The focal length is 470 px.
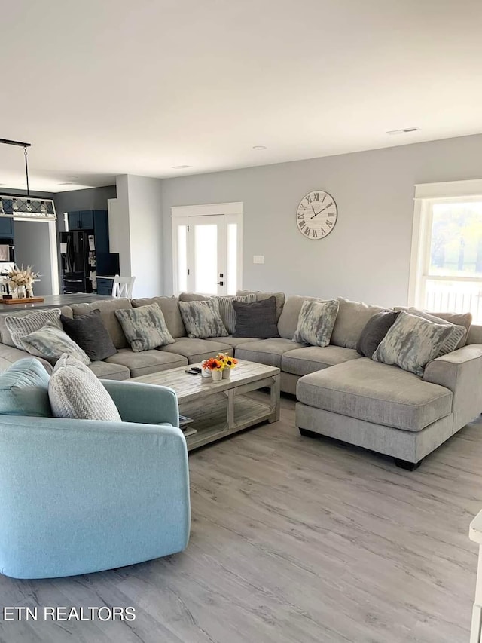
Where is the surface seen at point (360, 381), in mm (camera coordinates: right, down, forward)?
(845, 421, 3348)

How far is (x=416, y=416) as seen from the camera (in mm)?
2943

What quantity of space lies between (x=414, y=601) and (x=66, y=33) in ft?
10.7

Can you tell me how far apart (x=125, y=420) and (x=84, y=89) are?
2518mm

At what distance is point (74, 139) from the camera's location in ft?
17.0

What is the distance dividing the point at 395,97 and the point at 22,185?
7942 mm

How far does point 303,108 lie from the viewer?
4012 mm

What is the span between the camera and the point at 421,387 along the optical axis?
3184 millimetres

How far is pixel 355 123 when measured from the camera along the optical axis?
14.7 ft

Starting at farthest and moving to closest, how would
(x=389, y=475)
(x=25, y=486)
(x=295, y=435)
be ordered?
(x=295, y=435), (x=389, y=475), (x=25, y=486)

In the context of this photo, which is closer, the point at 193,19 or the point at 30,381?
the point at 30,381

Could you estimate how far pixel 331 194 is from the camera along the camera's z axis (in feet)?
20.3

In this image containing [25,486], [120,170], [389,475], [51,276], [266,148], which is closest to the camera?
[25,486]

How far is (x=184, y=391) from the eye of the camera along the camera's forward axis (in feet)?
10.6

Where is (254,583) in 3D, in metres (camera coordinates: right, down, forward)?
(0.06, 1.12, 2.02)

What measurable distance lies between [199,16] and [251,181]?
4.74 meters

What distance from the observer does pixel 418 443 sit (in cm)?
298

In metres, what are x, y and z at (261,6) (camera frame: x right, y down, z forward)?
(0.10, -1.53, 2.30)

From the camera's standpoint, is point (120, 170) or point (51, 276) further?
point (51, 276)

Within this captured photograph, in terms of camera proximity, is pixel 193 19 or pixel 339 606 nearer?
pixel 339 606

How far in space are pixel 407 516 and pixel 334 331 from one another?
2.32 metres

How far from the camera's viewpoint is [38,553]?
6.35 feet

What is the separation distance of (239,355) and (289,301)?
3.00ft
